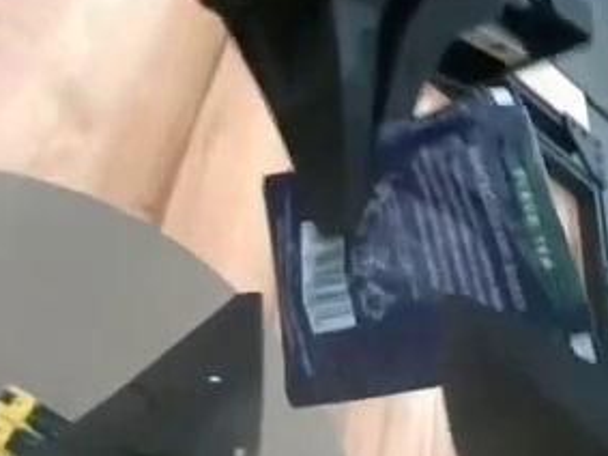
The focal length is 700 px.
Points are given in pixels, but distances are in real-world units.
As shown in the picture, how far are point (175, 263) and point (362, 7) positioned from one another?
0.213 metres

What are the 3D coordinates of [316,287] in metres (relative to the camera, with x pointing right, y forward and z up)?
(0.003, 0.182, -0.015)

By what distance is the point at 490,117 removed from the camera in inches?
6.68

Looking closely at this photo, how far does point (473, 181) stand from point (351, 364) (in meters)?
0.054

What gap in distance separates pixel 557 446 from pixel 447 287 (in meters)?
0.097

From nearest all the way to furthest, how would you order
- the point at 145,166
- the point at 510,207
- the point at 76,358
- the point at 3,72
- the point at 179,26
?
the point at 510,207, the point at 76,358, the point at 3,72, the point at 145,166, the point at 179,26

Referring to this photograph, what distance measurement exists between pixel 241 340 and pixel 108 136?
0.997 feet

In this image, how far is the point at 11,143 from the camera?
13.02 inches

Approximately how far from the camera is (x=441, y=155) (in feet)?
0.567

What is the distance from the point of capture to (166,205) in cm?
37.4

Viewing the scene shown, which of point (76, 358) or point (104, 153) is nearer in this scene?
point (76, 358)

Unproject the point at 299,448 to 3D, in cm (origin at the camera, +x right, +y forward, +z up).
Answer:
(-0.2, 36.2, -11.3)

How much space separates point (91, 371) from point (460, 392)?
0.803ft

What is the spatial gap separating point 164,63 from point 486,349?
36.2 centimetres

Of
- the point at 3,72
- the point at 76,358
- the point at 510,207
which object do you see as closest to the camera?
the point at 510,207

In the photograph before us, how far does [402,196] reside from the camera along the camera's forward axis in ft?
0.576

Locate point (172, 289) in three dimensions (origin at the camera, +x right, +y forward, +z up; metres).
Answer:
(-0.066, 0.353, -0.031)

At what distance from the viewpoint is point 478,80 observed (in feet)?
0.874

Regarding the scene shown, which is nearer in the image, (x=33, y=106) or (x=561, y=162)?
(x=33, y=106)

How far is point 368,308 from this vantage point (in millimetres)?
176

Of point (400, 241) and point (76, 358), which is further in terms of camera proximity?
point (76, 358)

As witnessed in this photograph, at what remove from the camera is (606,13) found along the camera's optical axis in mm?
3682

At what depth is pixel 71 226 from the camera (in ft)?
1.088
